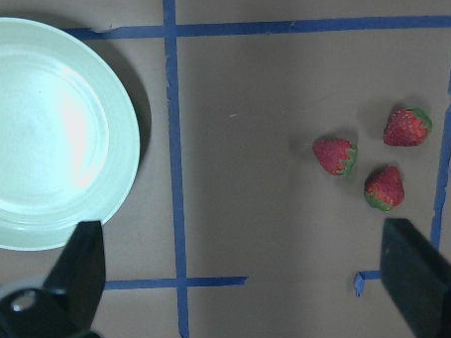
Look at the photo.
Operator: If a marble started at the plate at <16, 127> and rolled straight toward the right edge of the photo, would it cross the photo's centre line?
Robot: Yes
Operator: To blur out the strawberry at <408, 127> for privacy, which half of the image should I blur, left or right?
Robot: Right
